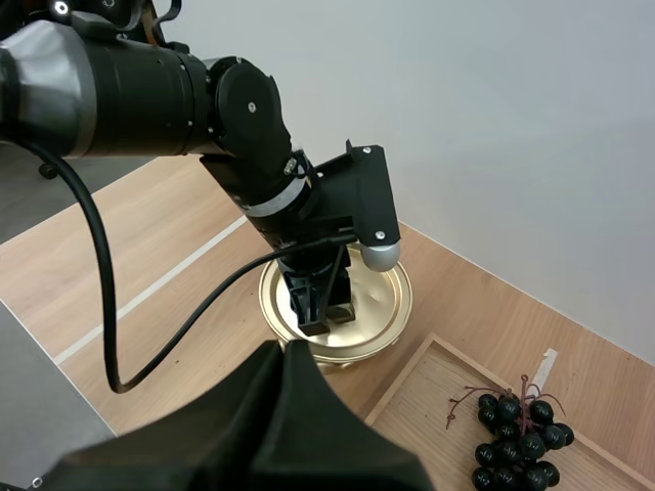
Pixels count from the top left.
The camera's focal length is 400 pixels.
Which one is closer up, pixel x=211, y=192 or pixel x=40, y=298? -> Pixel x=40, y=298, it seems.
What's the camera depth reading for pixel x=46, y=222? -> The depth is 58.1cm.
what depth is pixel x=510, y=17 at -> It's about 34.6cm away.
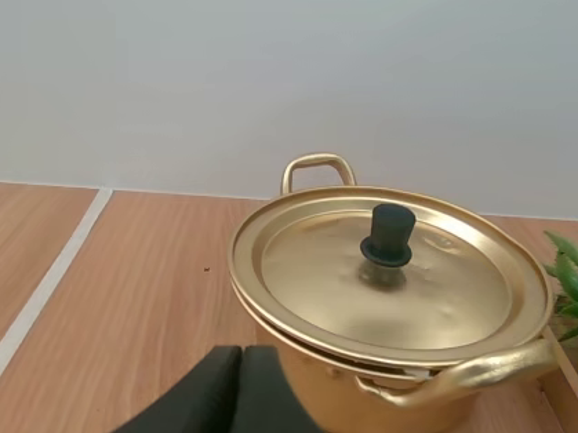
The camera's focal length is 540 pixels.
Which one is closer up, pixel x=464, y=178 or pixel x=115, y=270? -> Pixel x=115, y=270, it seems.
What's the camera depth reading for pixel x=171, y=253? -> The depth is 41.2cm.
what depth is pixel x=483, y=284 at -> It's about 27.8cm away.
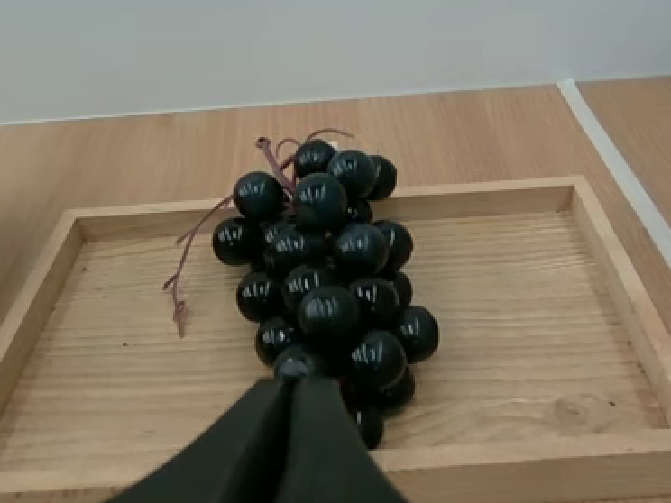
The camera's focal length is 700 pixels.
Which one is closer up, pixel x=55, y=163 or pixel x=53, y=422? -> Pixel x=53, y=422, it seems.
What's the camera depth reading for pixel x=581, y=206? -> The depth is 32.4cm.
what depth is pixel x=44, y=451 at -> It's about 26.0cm away.
